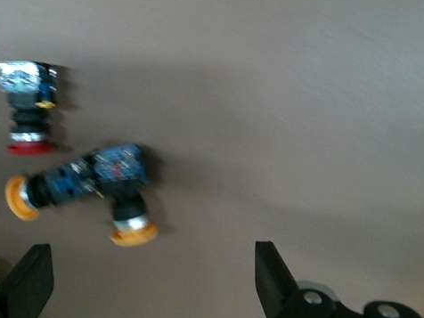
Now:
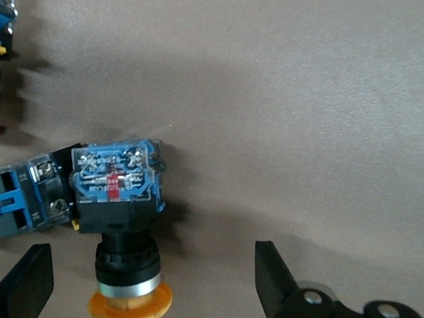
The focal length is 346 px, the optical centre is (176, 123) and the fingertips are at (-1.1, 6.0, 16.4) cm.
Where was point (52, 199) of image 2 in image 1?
[85, 179]
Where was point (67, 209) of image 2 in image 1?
[94, 185]
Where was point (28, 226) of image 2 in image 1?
[75, 195]
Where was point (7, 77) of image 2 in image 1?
[54, 116]
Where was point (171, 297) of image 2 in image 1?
[156, 229]
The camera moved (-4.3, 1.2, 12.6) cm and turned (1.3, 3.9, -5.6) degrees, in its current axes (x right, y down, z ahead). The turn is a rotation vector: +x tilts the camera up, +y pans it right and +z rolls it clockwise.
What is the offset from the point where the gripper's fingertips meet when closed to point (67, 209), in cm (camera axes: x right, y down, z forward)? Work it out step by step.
Same point in image 1: (94, 185)
Lens distortion: small
With the camera's turn undone = (94, 185) rotated by (-1.3, -3.9, 5.6) degrees = (62, 185)
Parallax in y = 185 - 209 = -24 px
Pixels from centre = 185 - 123 = 62 px
Depth = (focal length × move down - pixels from centre × move ahead) / parallax = (346 × 1.2 - 62 × 12.6) / (-24) = (415.2 - 781.2) / (-24) = -366 / (-24) = 15.2 cm
Right of the camera = (x - centre x) × depth / focal length = (67 - 176) × 15.2 / 346 = -4.8 cm
Down from the camera = (y - centre y) × depth / focal length = (209 - 123) × 15.2 / 346 = 3.8 cm
From the fingertips = (right, down, depth) - fingertips = (-4.8, 3.8, 15.2) - (-1.1, 6.0, 16.4) = (-3.7, -2.2, -1.2) cm
Between the fingers? no
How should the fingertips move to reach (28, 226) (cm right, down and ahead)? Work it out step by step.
Same point in image 1: (75, 195)
Lens distortion: small
With the camera's turn undone = (75, 195) rotated by (-1.3, -3.9, 5.6) degrees = (41, 193)
Parallax in y = 193 - 226 = -33 px
Pixels from centre = 193 - 123 = 70 px
Depth = (focal length × move down - pixels from centre × move ahead) / parallax = (346 × 1.2 - 70 × 12.6) / (-33) = (415.2 - 882) / (-33) = -466.8 / (-33) = 14.1 cm
Right of the camera = (x - centre x) × depth / focal length = (28 - 176) × 14.1 / 346 = -6.0 cm
Down from the camera = (y - centre y) × depth / focal length = (226 - 123) × 14.1 / 346 = 4.2 cm
From the fingertips = (right, down, depth) - fingertips = (-6.0, 4.2, 14.1) - (-1.1, 6.0, 16.4) = (-4.9, -1.8, -2.3) cm
Between the fingers? no
